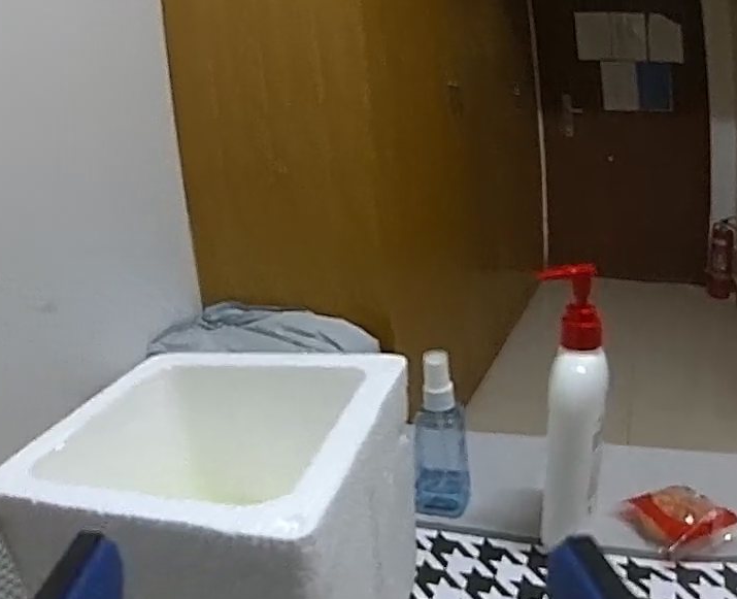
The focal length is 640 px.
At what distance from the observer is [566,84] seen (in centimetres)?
352.6

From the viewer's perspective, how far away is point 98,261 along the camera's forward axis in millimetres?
1423

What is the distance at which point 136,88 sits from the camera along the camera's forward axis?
59.24 inches

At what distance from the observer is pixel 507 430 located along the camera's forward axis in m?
2.090

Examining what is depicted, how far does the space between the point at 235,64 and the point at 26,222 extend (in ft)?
2.178

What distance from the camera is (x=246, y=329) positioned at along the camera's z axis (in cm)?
162.3

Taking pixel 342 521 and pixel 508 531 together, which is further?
pixel 508 531

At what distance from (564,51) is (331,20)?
2564 millimetres

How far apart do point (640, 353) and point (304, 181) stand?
5.928ft

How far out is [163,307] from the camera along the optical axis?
164.1 centimetres

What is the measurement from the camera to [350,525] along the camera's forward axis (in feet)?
0.810

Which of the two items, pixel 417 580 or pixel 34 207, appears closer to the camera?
pixel 417 580

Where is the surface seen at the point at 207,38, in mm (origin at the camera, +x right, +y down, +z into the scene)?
(-411, -698, 1534)

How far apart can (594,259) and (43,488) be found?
3.864 m

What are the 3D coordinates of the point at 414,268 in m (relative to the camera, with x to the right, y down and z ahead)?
(0.127, -0.085, 1.729)

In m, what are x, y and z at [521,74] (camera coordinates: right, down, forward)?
(0.823, -1.221, 3.194)

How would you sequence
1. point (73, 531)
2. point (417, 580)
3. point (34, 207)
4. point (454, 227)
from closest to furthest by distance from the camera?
point (73, 531), point (417, 580), point (34, 207), point (454, 227)

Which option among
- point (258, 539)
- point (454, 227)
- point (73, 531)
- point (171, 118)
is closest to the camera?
point (258, 539)

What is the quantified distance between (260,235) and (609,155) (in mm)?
2656

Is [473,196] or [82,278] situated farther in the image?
[473,196]

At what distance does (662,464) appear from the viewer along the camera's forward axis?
496 millimetres

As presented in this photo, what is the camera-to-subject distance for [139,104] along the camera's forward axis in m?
1.520

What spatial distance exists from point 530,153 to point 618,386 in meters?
1.543
